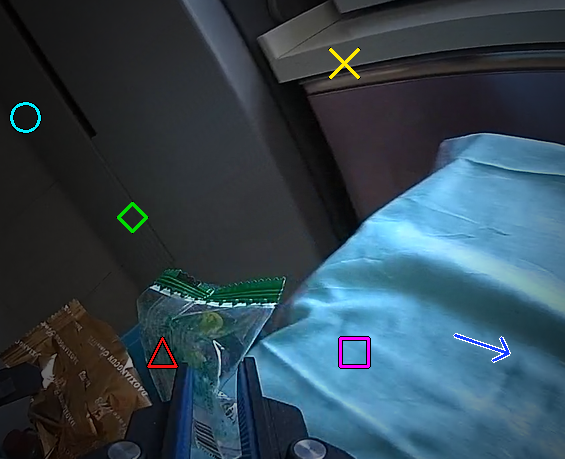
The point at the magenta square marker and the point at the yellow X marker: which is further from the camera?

the point at the yellow X marker

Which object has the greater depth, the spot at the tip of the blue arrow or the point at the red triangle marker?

the spot at the tip of the blue arrow

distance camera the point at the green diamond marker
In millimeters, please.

1081 millimeters

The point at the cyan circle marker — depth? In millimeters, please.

1029 millimeters

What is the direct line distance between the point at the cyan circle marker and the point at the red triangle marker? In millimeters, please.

1216 millimeters

